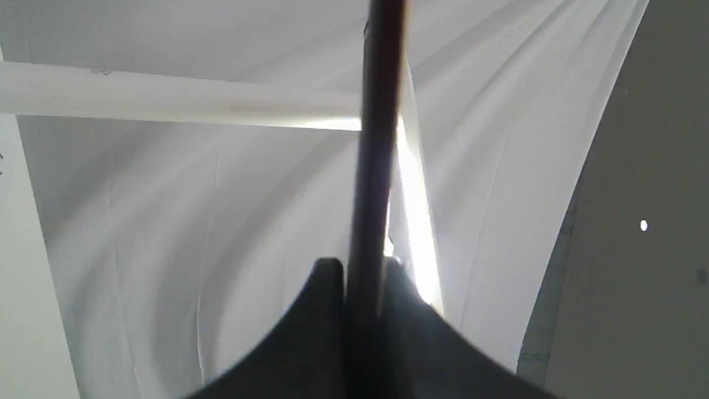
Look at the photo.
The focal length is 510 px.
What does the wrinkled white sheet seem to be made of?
It looks like thin fabric or plastic sheeting.
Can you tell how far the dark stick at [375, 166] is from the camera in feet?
0.3
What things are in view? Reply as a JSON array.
["dark brown stick", "wrinkled white sheet", "white bar", "bright light strip", "dark gripper jaws", "grey surface"]
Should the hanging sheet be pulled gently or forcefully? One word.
Gently
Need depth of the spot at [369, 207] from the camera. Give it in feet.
0.3
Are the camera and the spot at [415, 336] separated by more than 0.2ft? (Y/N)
Y
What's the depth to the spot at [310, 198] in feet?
4.4
